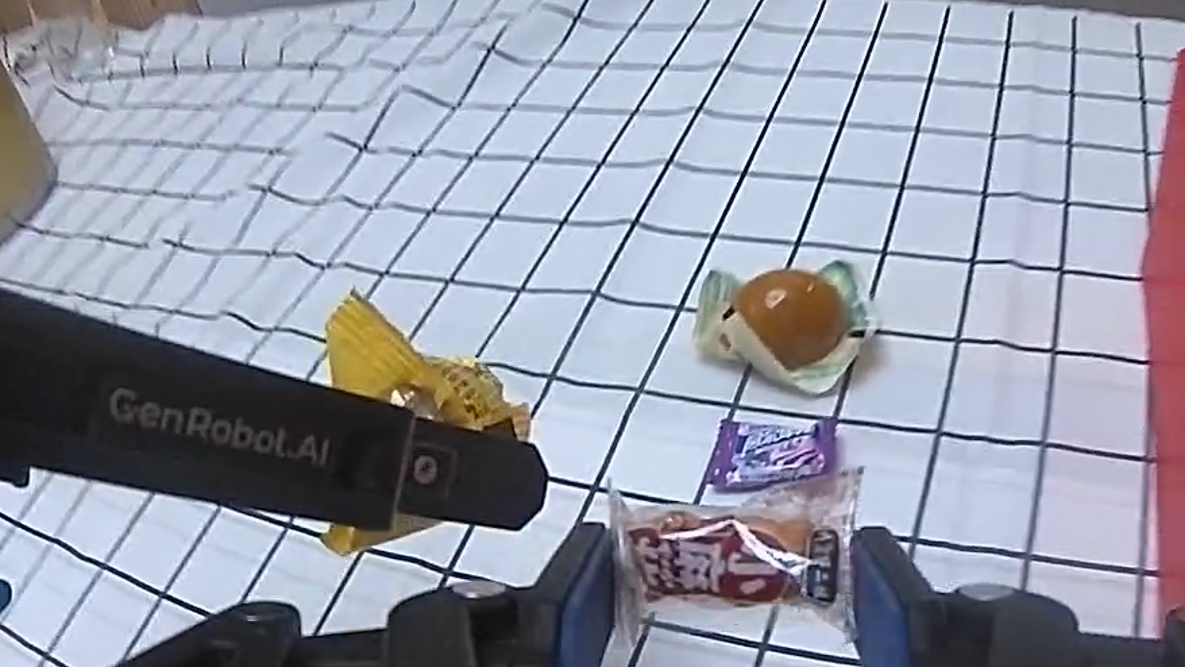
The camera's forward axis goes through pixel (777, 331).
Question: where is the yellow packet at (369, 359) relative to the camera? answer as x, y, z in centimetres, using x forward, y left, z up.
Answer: [18.1, 6.9, -0.8]

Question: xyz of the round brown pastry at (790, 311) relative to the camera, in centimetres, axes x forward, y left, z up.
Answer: [36.1, -1.9, 0.2]

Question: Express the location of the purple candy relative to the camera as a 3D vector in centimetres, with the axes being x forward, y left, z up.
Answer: [33.9, -0.8, -4.6]

